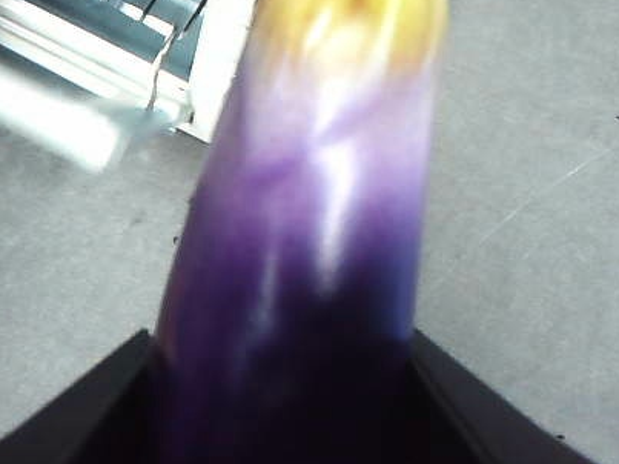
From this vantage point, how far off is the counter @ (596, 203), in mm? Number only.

500

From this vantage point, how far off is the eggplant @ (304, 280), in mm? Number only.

89

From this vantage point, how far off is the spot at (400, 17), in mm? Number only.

89

